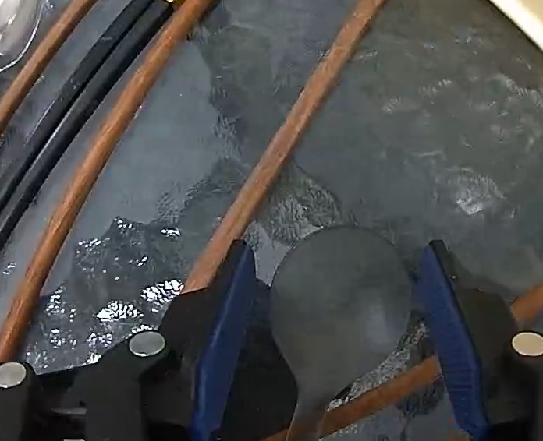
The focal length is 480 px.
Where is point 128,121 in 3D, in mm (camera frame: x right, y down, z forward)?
(-47, -30, 148)

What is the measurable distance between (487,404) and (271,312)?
0.221 ft

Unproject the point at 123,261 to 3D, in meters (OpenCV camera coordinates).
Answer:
(-0.044, 0.013, 0.139)

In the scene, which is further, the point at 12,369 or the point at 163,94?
the point at 163,94

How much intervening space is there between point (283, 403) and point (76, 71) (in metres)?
0.128

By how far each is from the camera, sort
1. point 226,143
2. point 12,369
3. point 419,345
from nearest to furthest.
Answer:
point 12,369
point 419,345
point 226,143

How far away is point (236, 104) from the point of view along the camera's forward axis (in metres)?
0.152

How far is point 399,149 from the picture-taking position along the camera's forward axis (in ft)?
0.475

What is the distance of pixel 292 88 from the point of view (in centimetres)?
15.3

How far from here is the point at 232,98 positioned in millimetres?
153

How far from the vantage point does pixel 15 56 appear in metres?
0.158

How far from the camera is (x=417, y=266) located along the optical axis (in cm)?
13.4

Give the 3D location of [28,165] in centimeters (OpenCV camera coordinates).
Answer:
(-8.2, -1.5, 14.7)

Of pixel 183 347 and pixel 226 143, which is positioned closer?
pixel 183 347

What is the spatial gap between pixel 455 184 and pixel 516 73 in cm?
5.2

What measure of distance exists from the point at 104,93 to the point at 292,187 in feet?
0.236

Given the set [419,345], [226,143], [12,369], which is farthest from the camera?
[226,143]

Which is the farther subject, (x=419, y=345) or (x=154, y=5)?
(x=154, y=5)

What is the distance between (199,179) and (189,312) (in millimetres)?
60

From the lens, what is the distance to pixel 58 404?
0.248ft

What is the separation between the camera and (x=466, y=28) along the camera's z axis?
15.7cm

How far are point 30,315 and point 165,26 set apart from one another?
10.9 cm

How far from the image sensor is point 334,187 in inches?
5.61
